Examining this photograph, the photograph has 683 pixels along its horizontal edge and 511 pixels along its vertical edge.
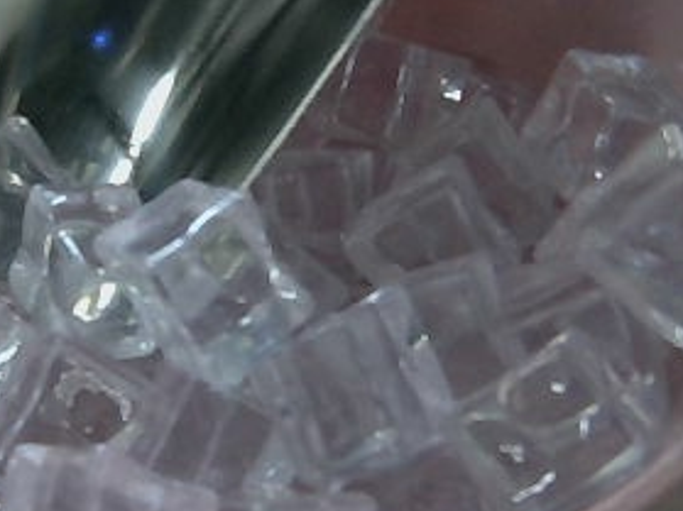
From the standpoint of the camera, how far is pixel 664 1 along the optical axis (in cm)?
22.8

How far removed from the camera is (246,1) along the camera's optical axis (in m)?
0.208

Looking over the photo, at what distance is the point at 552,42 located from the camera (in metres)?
0.247

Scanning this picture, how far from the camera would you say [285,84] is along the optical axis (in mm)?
209

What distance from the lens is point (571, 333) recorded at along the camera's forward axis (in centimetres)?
18.2

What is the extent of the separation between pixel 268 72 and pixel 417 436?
0.075 meters

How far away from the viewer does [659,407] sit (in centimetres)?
17.3

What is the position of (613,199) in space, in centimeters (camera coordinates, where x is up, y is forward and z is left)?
(0.9, 20.1, -4.5)

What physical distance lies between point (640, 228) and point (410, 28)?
0.087 metres

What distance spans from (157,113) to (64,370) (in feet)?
0.171

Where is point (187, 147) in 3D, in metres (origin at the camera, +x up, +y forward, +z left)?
(0.020, 0.210, 0.028)

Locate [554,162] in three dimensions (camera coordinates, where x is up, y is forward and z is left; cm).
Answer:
(1.7, 22.0, -3.9)

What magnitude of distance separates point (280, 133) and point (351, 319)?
0.147 ft

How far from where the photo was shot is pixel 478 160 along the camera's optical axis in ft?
0.736

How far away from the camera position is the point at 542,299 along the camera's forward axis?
191 millimetres

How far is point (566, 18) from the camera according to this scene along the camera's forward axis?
24.5 centimetres

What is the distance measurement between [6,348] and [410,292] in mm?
69
